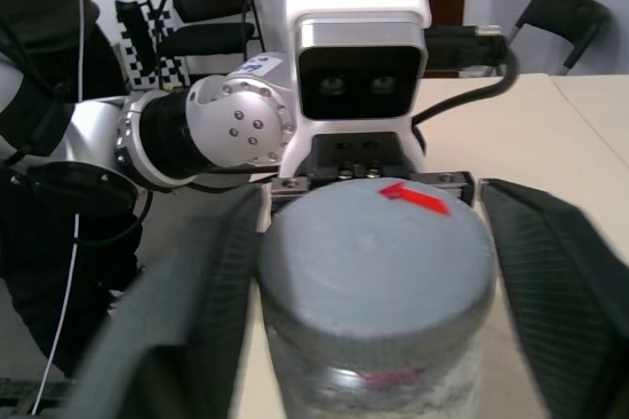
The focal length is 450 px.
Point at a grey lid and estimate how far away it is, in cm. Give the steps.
Location: (365, 270)
Endpoints: (260, 272), (494, 272)
Size in pixels = 494 - 260 = 234 px
Real size ≈ 4.4 cm
Distance = focal length * real size / size in pixels = 450 * 4.4 / 234 = 8.5 cm
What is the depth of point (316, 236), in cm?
9.1
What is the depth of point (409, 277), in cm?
8.1
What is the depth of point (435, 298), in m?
0.077
